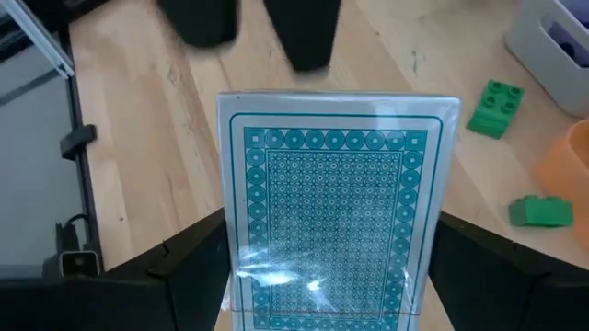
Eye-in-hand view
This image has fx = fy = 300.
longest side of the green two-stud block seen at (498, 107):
5.0cm
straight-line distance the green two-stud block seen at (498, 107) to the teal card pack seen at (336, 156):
27.0cm
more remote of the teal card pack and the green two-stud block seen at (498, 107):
the green two-stud block
